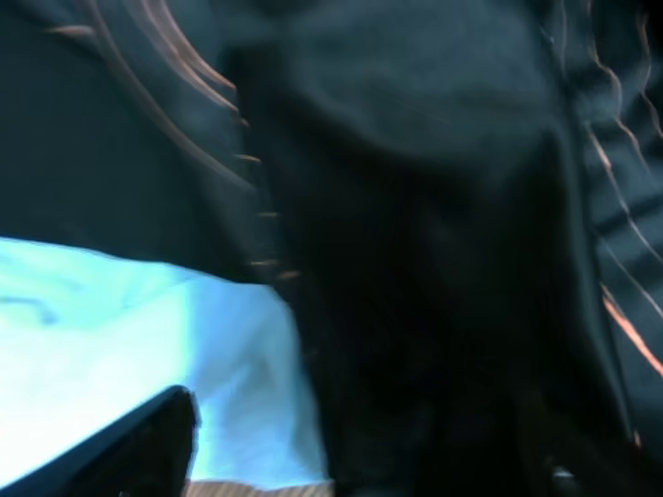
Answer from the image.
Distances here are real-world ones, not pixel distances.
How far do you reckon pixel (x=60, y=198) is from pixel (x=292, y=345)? ~7.4 centimeters.
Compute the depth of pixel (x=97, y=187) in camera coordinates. ~12.2 centimeters.
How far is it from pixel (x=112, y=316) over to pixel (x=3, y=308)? ~3.1 centimeters.
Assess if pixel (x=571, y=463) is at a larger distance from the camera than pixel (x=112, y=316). No.
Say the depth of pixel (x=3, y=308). ~13.4 centimeters.
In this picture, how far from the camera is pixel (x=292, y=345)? ~13.1 centimeters.
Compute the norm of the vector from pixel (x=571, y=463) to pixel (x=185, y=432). ~7.2 centimeters.
